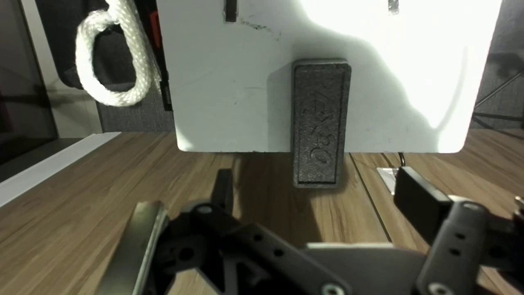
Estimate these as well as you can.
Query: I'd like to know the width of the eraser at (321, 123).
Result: About 5.0 cm.
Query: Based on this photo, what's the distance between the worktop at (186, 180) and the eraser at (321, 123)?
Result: About 63.9 cm.
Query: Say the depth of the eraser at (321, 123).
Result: About 28.1 cm.
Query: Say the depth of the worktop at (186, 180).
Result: About 84.9 cm.
